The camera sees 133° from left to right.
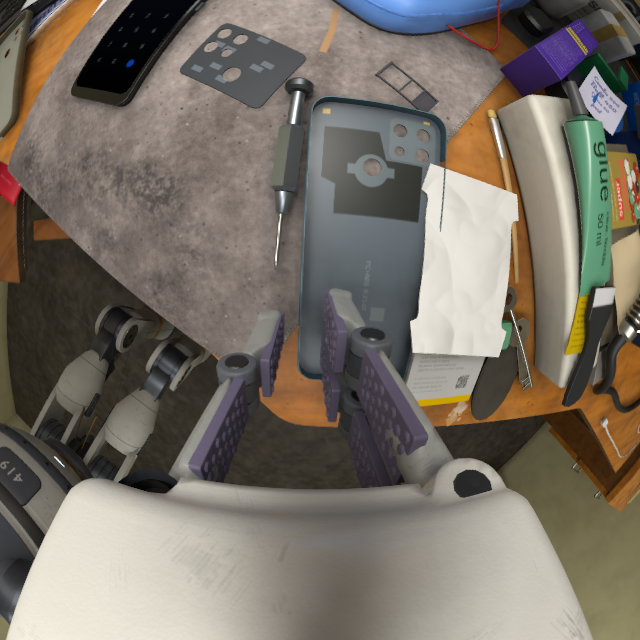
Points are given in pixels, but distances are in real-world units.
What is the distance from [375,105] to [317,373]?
0.539 feet

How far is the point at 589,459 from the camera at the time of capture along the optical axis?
0.441m

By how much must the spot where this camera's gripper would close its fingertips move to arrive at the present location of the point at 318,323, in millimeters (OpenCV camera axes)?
(7, -9, 32)

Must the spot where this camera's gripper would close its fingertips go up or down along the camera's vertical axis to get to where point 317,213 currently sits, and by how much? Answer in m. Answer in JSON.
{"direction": "up", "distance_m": 0.068}

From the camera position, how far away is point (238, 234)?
144 mm

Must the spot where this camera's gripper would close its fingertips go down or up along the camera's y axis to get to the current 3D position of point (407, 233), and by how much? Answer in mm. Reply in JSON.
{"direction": "up", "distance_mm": 60}

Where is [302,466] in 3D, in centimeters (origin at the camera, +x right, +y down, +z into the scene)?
(-8.6, 72.0, 122.2)

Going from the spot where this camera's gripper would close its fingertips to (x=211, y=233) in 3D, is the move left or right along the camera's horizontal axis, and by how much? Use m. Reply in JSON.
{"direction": "left", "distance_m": 0.053}

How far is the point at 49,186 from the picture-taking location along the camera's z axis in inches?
4.71

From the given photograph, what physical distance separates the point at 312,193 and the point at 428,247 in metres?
0.073

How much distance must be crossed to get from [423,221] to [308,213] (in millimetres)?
65

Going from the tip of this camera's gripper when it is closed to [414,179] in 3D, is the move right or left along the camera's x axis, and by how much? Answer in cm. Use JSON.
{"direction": "right", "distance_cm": 6.1}

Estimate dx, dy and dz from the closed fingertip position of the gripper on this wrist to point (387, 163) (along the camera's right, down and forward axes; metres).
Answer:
(0.045, -0.097, 0.001)

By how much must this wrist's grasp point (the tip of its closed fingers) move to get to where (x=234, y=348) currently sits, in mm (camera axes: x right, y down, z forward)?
(-45, 7, 37)

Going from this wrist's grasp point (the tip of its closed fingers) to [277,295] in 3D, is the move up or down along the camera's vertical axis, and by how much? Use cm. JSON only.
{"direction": "up", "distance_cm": 2.5}

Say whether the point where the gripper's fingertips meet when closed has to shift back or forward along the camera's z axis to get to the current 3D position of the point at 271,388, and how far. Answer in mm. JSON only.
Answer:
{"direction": "back", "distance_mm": 25}

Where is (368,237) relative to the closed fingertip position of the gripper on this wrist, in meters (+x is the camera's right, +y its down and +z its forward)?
(0.035, -0.056, 0.015)

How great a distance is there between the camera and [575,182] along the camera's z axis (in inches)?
3.80

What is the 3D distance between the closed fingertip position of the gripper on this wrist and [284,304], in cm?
3.7

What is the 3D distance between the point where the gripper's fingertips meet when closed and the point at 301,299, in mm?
29
